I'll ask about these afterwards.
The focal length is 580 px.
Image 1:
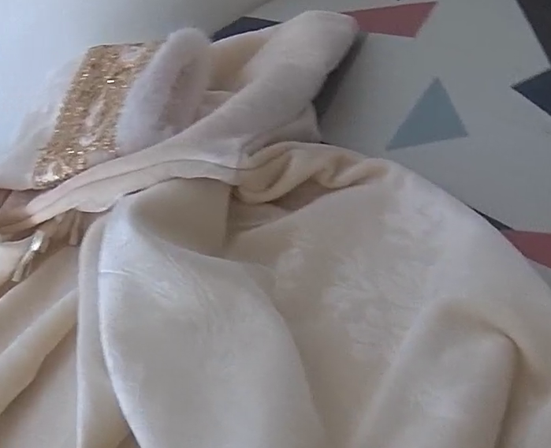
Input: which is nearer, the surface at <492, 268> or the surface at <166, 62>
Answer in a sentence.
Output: The surface at <492, 268> is the nearer one.
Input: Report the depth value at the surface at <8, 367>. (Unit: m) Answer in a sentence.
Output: I'd say 0.303 m.
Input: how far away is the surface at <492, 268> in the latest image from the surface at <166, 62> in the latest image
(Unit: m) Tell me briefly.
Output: Close to 0.219 m.
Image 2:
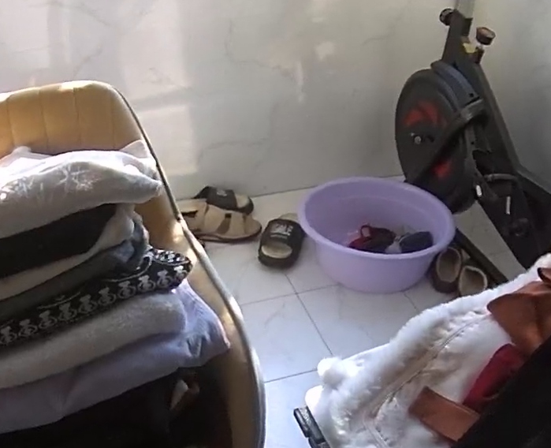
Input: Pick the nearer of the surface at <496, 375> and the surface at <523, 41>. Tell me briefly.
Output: The surface at <496, 375>, by the look of it.
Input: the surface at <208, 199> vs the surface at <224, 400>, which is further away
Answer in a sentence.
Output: The surface at <208, 199> sits farther back.
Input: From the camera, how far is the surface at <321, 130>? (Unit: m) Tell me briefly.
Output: 2.136 m or so.
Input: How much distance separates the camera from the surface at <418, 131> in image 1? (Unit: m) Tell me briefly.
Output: 0.328 m or so.
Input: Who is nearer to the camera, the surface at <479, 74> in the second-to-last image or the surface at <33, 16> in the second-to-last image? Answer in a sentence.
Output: The surface at <479, 74> in the second-to-last image is in front.
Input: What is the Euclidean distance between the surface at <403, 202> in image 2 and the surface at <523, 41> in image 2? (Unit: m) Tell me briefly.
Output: Straight line: 0.708 m.
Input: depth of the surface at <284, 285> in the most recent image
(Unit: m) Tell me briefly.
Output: Roughly 1.726 m from the viewpoint.
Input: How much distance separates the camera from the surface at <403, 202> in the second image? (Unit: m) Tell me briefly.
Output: Close to 1.881 m.
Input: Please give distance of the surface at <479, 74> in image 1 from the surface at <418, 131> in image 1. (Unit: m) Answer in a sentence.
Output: That's roughly 0.062 m.
